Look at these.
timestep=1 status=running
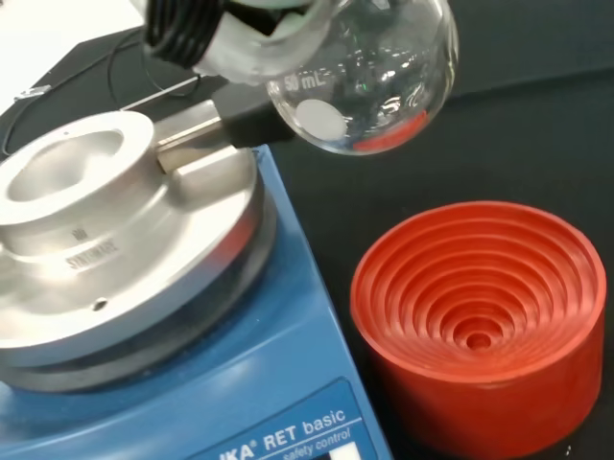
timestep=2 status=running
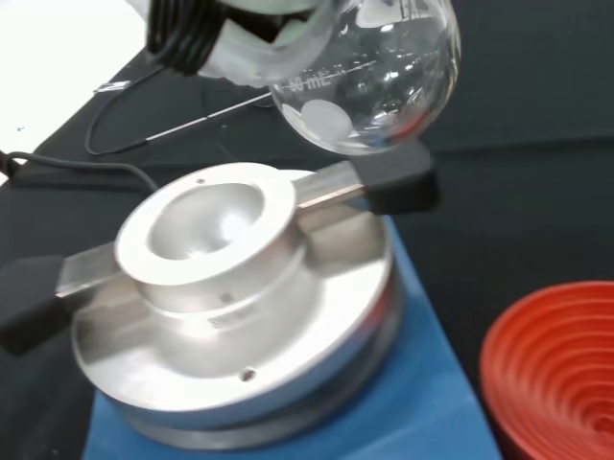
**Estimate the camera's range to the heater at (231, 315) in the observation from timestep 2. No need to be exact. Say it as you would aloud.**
Twenty-two centimetres

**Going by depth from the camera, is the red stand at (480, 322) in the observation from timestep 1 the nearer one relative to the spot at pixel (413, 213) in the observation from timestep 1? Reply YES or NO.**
YES

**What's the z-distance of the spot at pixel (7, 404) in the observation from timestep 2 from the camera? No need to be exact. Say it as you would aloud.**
Thirty-six centimetres

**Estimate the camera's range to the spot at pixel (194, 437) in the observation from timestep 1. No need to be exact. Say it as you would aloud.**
Twenty centimetres

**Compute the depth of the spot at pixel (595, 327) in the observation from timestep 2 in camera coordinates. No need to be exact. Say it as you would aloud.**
Twenty-six centimetres

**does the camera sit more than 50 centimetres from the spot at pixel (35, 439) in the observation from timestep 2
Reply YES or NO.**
NO

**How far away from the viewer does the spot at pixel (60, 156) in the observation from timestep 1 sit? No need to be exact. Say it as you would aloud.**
Twenty-six centimetres

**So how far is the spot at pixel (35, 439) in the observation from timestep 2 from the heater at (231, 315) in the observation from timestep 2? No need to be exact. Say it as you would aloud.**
Nineteen centimetres

